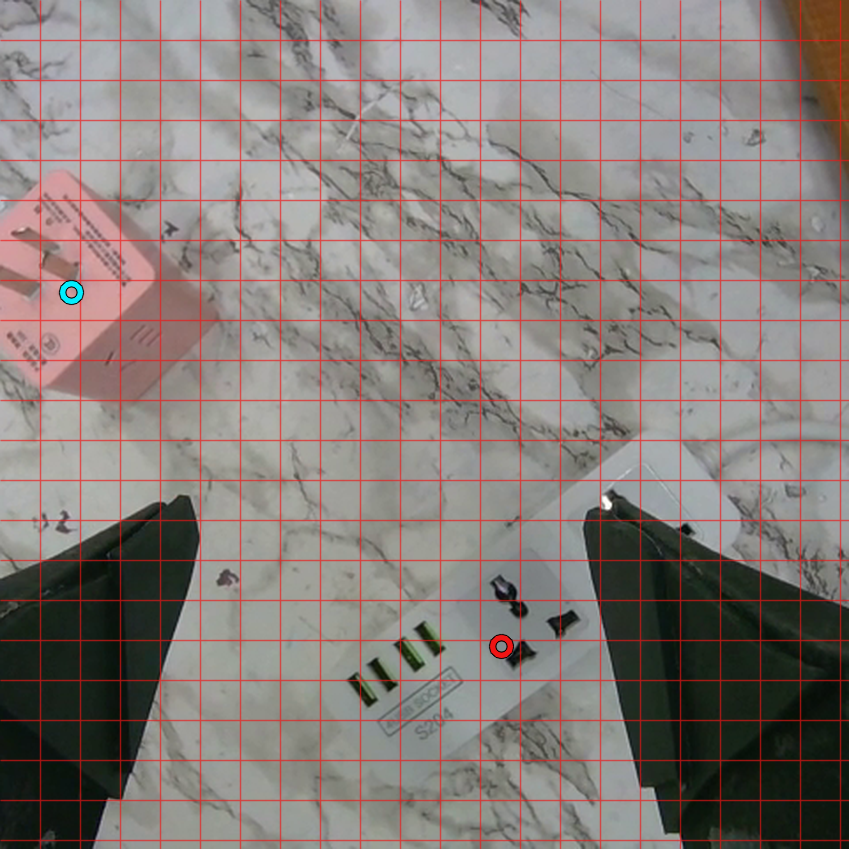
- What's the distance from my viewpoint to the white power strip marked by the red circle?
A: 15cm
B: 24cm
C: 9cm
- B: 24cm
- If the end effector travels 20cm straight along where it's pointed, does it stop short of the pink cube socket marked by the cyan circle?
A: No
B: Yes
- A: No
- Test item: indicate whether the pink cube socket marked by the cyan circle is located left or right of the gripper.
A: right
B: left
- B: left
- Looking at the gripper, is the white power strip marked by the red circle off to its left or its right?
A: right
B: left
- A: right
